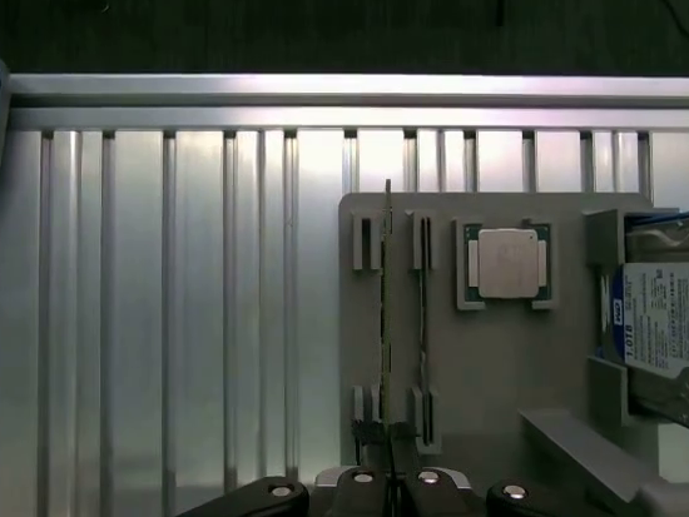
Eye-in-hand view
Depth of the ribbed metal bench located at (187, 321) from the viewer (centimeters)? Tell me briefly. Around 32.3 cm.
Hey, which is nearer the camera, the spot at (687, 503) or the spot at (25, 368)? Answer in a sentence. The spot at (687, 503) sits closer.
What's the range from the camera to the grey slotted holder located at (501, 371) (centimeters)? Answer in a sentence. The camera is 31.4 cm from the grey slotted holder located at (501, 371).
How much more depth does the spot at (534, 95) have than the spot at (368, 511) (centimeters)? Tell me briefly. Roughly 23.3 cm farther from the camera.
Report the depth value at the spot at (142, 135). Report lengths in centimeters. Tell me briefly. Close to 32.5 cm.
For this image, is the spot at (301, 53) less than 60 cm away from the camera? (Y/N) N.
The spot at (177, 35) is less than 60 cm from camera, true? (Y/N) N.
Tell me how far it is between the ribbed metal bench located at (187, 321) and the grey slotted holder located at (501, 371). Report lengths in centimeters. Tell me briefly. Best guess: 20.6 cm.
